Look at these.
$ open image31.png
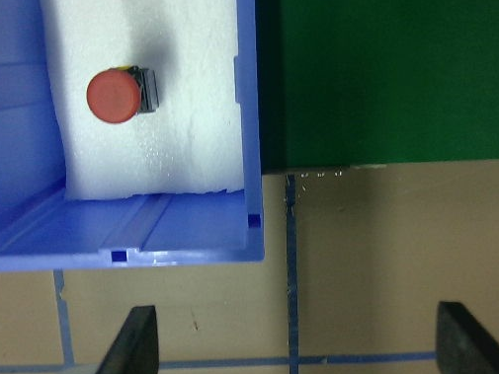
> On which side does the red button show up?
left
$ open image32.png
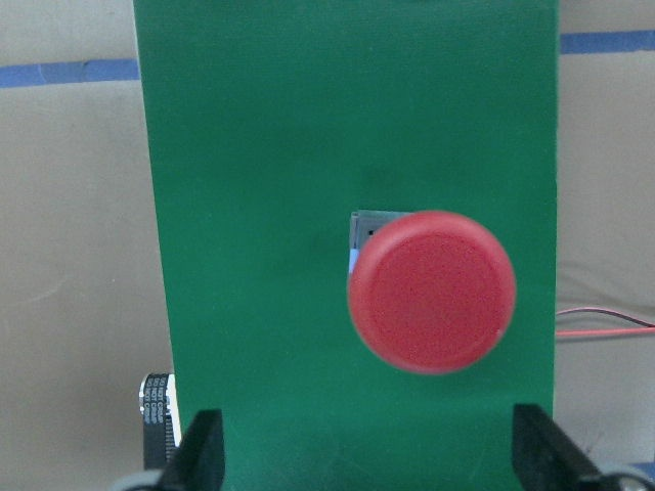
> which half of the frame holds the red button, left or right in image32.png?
right
